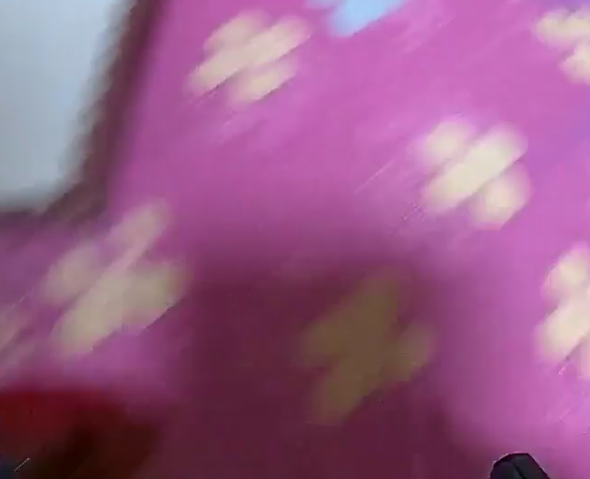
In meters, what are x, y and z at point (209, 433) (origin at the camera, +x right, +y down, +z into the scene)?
(-0.026, 0.059, 0.163)

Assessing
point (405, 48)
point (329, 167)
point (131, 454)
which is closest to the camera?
point (131, 454)

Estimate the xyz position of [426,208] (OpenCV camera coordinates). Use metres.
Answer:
(0.045, -0.011, 0.190)

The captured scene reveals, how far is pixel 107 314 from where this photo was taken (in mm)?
177

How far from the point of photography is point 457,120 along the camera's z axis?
0.203m

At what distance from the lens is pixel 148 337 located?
0.174m

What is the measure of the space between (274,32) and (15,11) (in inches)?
4.92

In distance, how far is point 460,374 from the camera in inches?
6.65

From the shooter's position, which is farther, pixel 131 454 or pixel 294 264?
pixel 294 264

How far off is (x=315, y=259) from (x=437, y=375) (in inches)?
2.15

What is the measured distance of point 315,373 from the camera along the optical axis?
170 mm

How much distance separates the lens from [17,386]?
0.167m

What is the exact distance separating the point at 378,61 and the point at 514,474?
6.51 inches

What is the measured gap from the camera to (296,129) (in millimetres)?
202

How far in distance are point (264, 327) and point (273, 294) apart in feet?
0.037

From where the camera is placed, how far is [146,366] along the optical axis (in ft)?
0.559

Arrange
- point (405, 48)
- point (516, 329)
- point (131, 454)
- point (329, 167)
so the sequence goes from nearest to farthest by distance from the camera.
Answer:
point (131, 454), point (516, 329), point (329, 167), point (405, 48)

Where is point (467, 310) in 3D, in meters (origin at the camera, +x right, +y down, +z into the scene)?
(0.057, 0.022, 0.176)

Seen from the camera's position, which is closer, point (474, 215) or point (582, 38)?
point (474, 215)

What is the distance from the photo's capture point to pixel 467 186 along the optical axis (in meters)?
0.193

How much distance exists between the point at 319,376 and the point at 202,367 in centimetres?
3.7

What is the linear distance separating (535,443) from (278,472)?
0.084m

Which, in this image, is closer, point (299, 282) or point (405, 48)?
point (299, 282)
